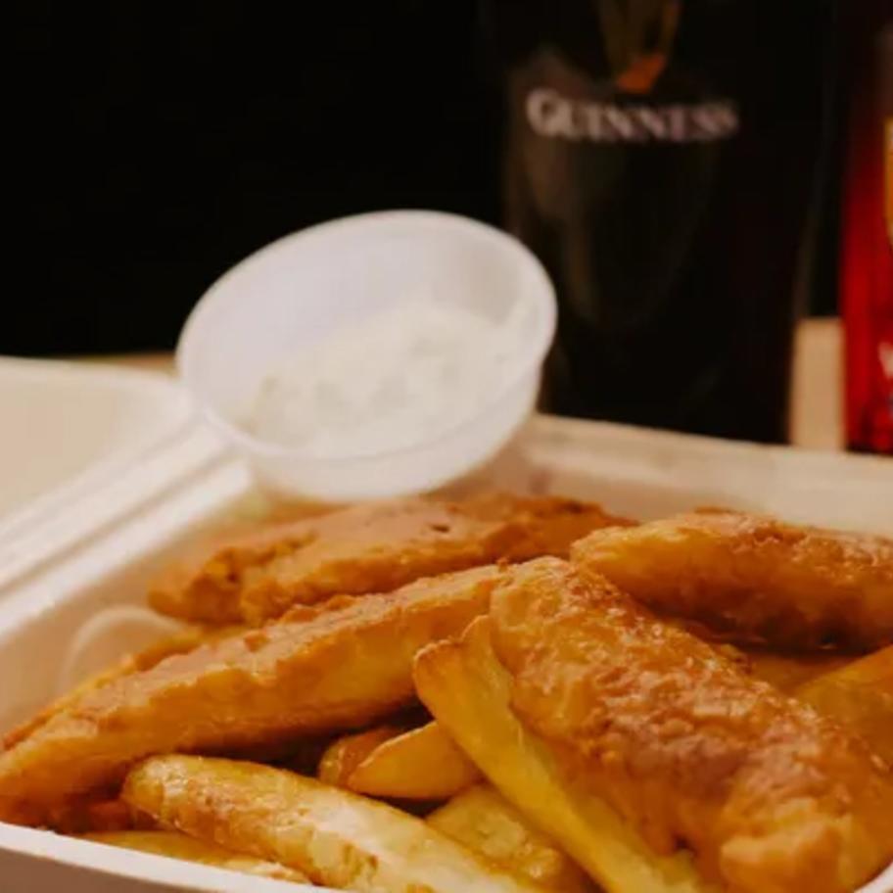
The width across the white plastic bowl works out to 7.2 centimeters.
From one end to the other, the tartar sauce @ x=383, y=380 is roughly 5.2 centimeters.
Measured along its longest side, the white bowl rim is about 7.1 centimeters.
